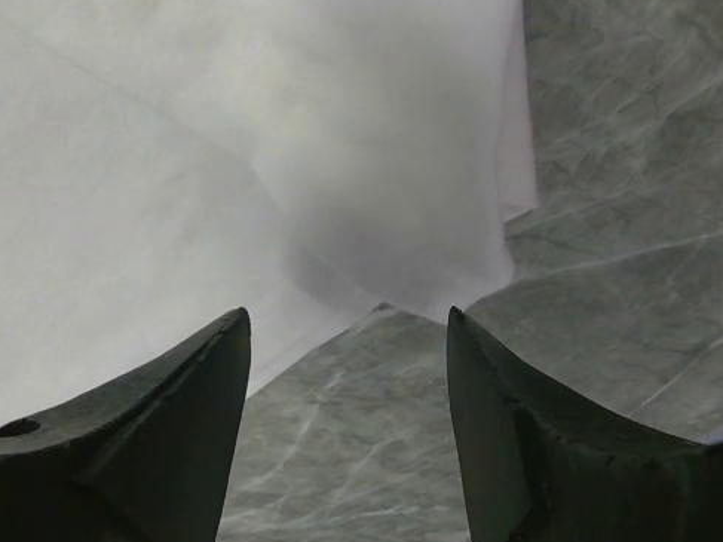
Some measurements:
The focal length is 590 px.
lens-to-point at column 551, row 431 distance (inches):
3
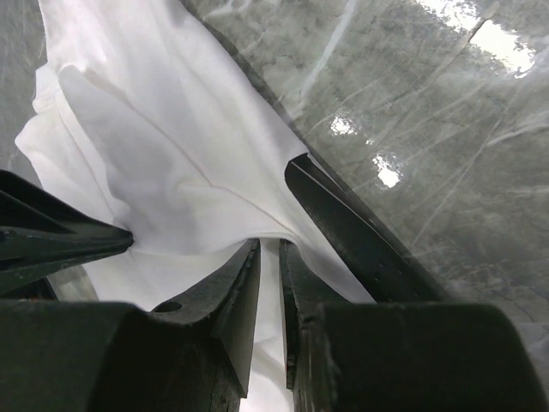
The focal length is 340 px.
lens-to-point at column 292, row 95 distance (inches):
5
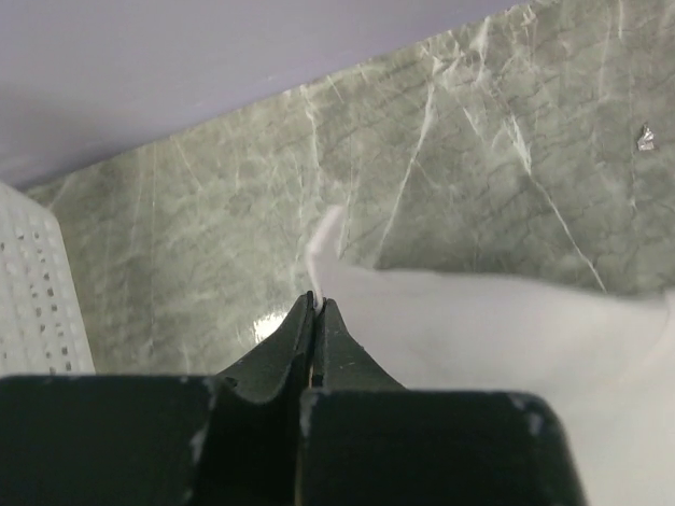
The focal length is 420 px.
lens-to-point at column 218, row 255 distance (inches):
10
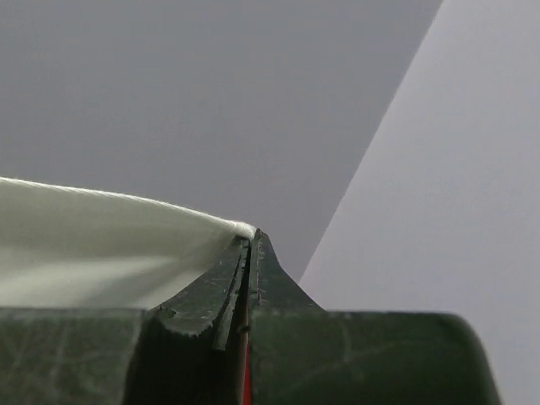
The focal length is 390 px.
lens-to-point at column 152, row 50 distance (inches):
25
